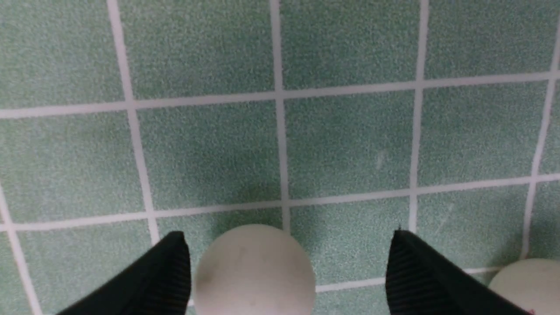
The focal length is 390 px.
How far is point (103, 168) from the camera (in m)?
0.133
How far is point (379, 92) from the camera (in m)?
0.135
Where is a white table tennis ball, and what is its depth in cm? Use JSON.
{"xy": [255, 276], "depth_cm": 11.5}
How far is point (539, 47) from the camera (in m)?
0.135
